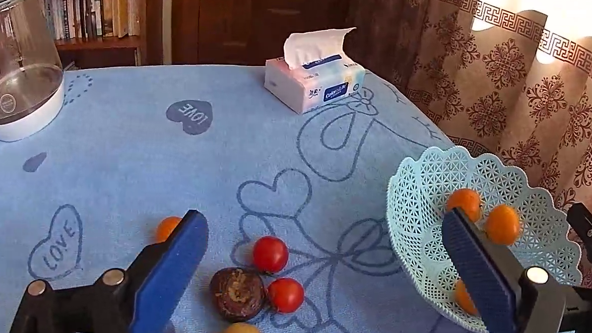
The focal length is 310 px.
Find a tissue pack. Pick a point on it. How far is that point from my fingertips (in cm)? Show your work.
Where the fingertips would meet: pixel (324, 206), depth ≈ 13.1 cm
Tissue pack: pixel (315, 73), depth ≈ 42.2 cm
Forward = object depth - fingertip depth = 42.2 - 13.1 = 29.1 cm
Right of the fingertips ≈ -1.2 cm
Down from the fingertips ≈ -10.6 cm
Total distance = √(forward² + right² + down²) = √(29.1² + (-1.2)² + (-10.6)²) = 31.0 cm
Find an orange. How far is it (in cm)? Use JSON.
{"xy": [503, 225], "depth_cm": 26.4}
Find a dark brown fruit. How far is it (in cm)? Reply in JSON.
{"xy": [237, 289], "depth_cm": 18.7}
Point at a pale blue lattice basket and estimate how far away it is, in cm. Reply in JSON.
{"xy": [418, 191], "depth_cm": 30.0}
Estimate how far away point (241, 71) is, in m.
0.490
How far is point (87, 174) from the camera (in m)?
0.249
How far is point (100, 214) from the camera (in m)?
0.219
